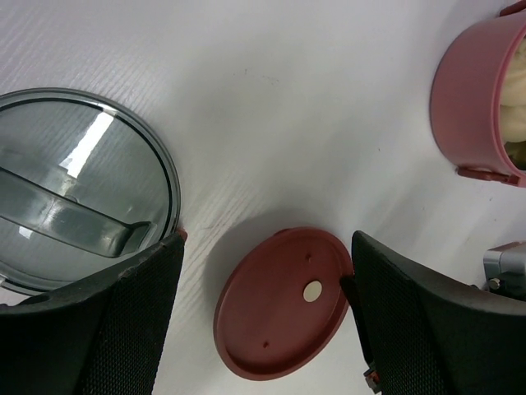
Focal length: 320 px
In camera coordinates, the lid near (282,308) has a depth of 11.6in.
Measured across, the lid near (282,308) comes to 5.8in.
